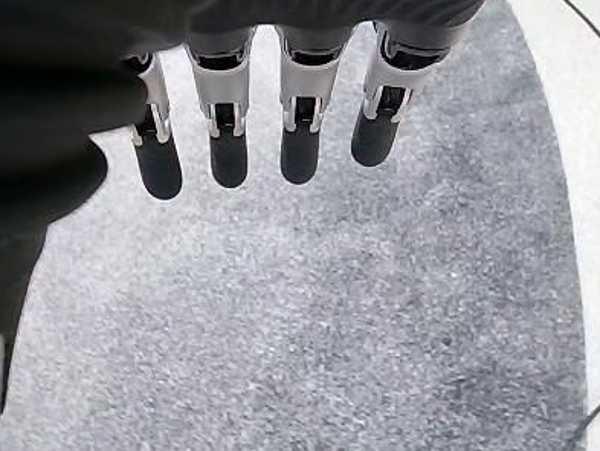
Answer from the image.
i need the depth for the spot at (348, 19)
Give it in centimetres. A rough figure will do. Number only.
Answer:
13
how far away is the spot at (333, 447) from the spot at (119, 181)
Give it in centimetres. A rough figure will do. Number only.
Answer:
50
Checking: how far is the spot at (333, 447) from my camera right now in centimetres? A rough figure will do. Number only.
Answer:
54
